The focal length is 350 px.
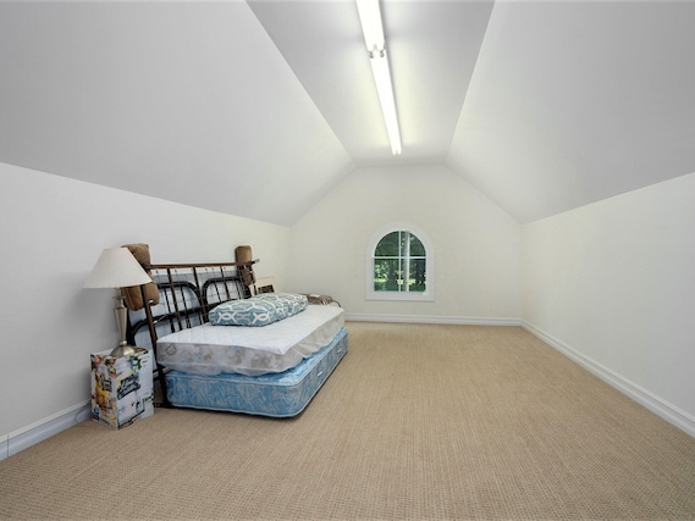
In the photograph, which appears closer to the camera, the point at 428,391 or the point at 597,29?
the point at 597,29

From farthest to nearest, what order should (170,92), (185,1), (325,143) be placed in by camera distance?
1. (325,143)
2. (170,92)
3. (185,1)

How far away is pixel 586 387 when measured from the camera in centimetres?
322

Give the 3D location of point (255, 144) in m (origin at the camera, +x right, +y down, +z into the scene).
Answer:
(-0.96, -1.21, 3.62)

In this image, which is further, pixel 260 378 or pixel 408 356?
pixel 408 356

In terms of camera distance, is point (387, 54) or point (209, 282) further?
point (209, 282)

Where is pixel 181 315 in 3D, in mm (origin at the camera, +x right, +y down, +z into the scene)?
(-1638, 542, 3388)

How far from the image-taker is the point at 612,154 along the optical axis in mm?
2796

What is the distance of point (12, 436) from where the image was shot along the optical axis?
202 centimetres

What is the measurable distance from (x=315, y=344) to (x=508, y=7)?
2.84m

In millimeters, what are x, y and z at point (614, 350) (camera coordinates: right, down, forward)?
(2433, 826, 3262)

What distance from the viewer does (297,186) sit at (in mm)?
5272

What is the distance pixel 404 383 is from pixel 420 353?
1.11 m

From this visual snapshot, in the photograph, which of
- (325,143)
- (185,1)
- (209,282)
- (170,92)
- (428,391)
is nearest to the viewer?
(185,1)

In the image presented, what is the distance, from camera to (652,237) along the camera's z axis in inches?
109

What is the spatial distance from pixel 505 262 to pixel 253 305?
4582mm

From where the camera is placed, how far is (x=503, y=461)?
2032 millimetres

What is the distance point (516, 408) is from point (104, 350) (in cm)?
323

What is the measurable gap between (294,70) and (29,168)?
208 centimetres

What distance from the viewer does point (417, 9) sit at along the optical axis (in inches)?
90.7

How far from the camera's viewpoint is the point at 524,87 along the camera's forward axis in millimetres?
2827

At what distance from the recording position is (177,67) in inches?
90.0

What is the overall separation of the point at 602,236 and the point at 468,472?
2.78 meters
